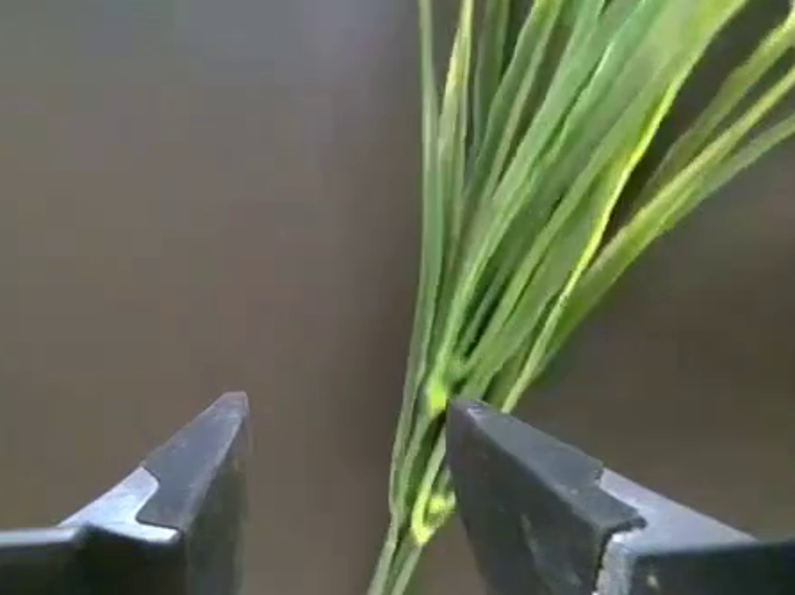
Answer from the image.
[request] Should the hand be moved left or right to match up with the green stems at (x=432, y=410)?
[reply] right
